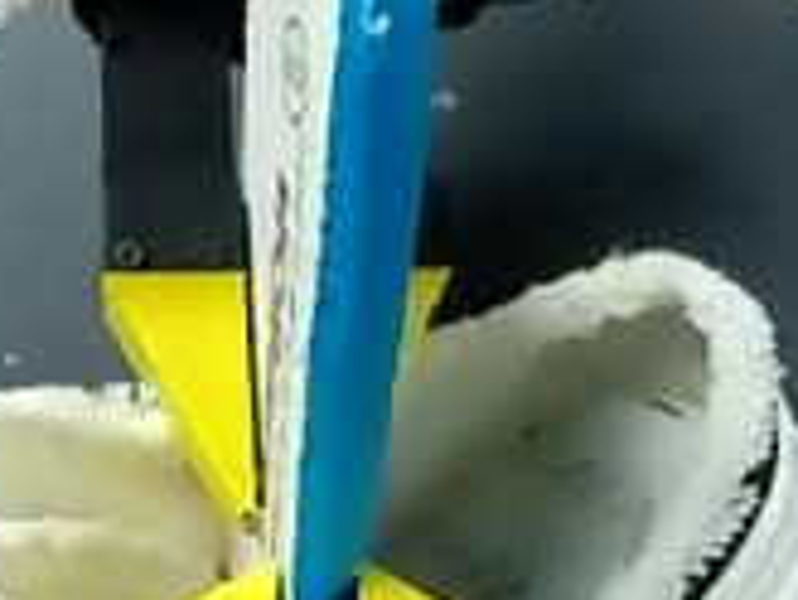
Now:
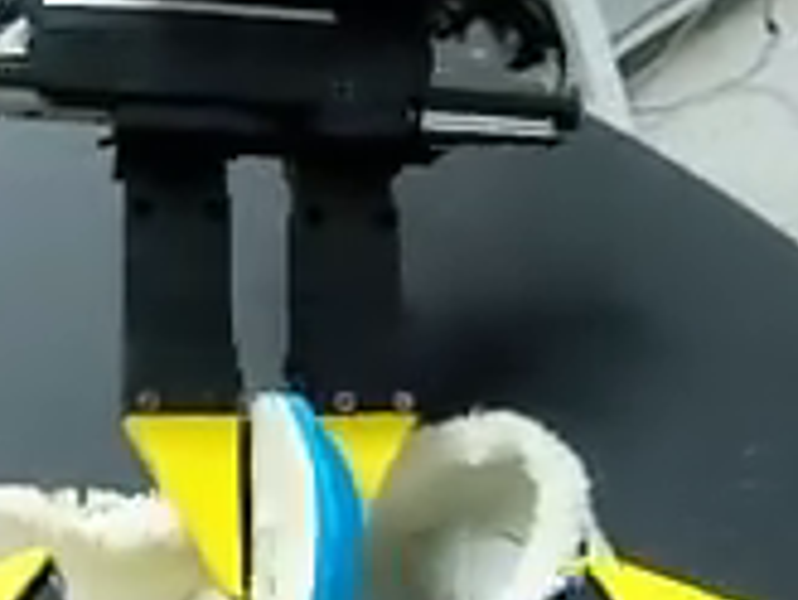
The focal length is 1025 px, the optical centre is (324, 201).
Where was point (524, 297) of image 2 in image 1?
[601, 132]
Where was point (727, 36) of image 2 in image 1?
out of view
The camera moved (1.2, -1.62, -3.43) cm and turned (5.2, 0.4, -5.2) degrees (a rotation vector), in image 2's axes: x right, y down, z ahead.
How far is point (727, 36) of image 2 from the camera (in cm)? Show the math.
Match in image 1: out of view, so can't triangulate
Depth ≈ 176.7 cm
